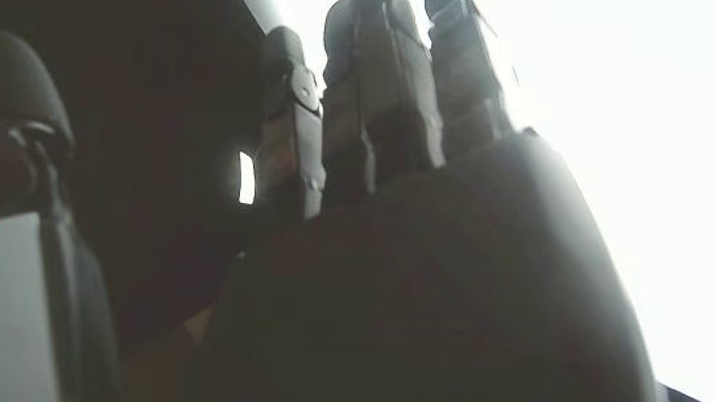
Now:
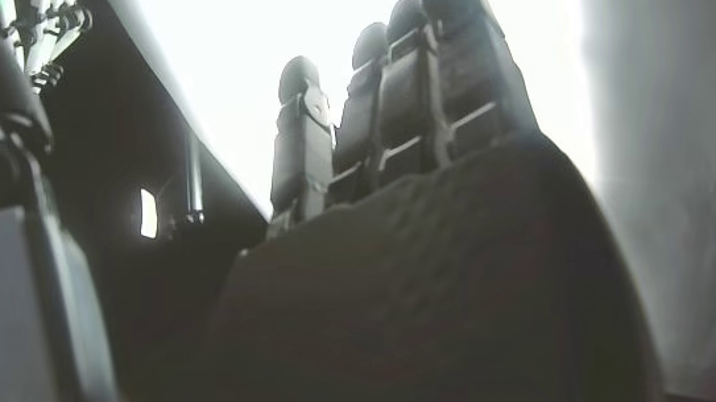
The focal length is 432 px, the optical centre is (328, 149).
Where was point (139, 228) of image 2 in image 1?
[237, 193]
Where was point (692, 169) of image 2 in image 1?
out of view
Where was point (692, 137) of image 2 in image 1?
out of view
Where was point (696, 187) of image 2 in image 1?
out of view
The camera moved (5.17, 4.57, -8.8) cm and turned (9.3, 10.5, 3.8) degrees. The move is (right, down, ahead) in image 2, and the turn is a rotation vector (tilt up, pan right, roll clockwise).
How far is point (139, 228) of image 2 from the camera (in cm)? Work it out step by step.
Match in image 1: (237, 193)
Lens distortion: small
Without the rotation = (237, 193) rotated by (-9.3, -10.5, -3.8) degrees = (151, 280)
Shift in y = 280 − 228 = 52 px
Pixels from centre = 280 − 149 = 131 px
Depth = (focal length × move down − pixels from centre × move ahead) ÷ shift = (432 × 4.57 − 131 × (-8.8)) ÷ 52 = (1974.24 − (-1152.8)) ÷ 52 = 3127.04 ÷ 52 = 60.1 cm
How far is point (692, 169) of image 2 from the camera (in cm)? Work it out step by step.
Match in image 1: out of view, so can't triangulate
Depth by eye ≈ 33.7 cm
